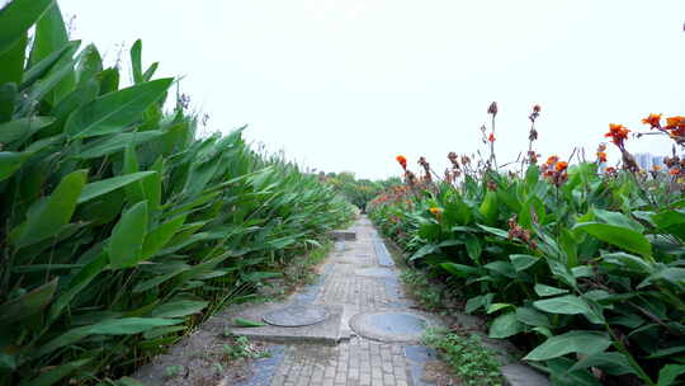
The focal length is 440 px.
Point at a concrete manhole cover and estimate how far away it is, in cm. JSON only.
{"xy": [391, 326], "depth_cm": 337.9}
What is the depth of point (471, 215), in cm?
336.7
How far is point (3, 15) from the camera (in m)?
1.384
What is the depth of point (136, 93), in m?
1.735
